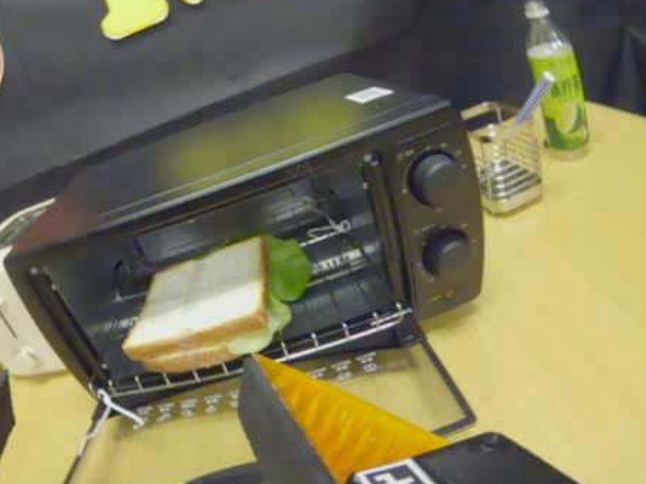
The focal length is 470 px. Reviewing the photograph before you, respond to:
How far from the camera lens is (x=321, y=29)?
0.690 m

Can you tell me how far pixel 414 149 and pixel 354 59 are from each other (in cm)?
49.9

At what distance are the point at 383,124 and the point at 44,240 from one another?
240 mm

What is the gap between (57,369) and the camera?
16.67 inches

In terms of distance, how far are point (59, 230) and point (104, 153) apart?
442 millimetres

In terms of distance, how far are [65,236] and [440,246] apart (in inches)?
10.06

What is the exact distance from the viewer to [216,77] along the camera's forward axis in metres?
0.678

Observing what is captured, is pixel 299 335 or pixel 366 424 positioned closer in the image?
pixel 366 424

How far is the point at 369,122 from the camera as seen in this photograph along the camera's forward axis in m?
0.305

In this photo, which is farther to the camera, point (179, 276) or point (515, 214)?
point (515, 214)

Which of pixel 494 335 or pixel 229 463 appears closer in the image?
pixel 229 463

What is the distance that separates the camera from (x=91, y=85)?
0.636 m

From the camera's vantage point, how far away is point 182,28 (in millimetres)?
644

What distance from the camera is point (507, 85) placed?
2.674 feet

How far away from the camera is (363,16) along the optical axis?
27.40 inches

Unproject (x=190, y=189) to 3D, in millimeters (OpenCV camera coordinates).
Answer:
(-82, -37, 283)

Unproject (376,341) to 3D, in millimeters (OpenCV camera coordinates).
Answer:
(48, 90, 379)
